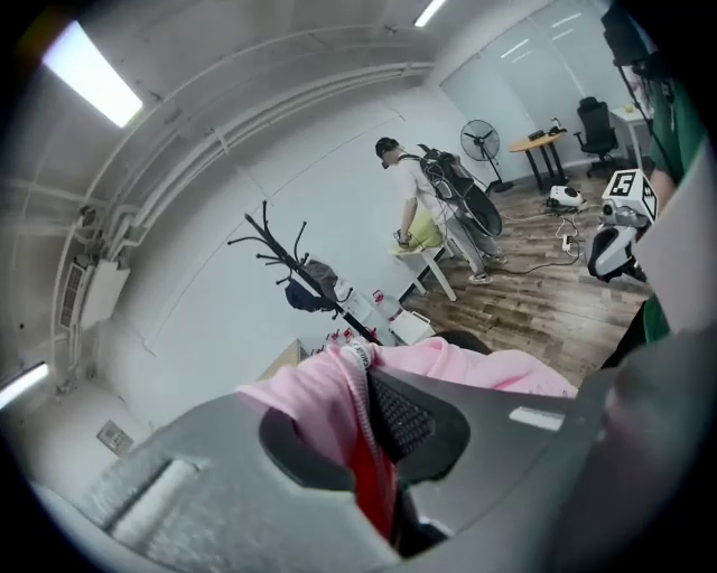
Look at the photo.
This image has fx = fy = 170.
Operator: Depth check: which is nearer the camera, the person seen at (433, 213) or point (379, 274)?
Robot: the person seen at (433, 213)
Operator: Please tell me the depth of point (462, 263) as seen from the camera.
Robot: 6.8 ft
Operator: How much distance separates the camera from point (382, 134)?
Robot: 6.7 ft
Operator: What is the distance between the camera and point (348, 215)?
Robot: 6.6 ft
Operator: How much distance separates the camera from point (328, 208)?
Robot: 6.4 ft
